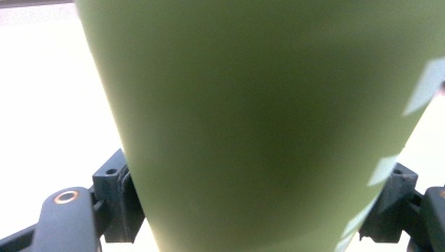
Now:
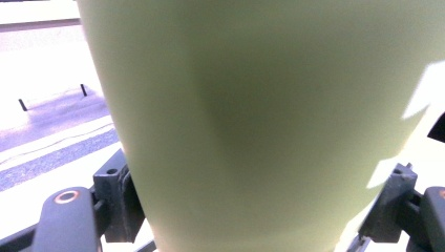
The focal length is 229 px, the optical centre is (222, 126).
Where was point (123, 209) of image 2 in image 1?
on the gripper
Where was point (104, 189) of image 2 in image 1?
on the gripper
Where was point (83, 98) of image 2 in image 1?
hidden
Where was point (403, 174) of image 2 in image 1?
on the gripper
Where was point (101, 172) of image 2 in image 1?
on the gripper
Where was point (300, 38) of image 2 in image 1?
out of view
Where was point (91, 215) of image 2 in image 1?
on the gripper
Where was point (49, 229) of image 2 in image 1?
on the gripper
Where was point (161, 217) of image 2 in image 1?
on the gripper
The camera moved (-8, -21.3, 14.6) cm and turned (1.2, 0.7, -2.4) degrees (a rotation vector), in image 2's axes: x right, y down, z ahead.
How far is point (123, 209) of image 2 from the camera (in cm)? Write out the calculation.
Match in image 1: it moves with the camera, so can't triangulate
Depth by eye ≈ 7.1 cm
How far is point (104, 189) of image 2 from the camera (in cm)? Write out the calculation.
Match in image 1: it moves with the camera, so can't triangulate
Depth by eye ≈ 6.9 cm
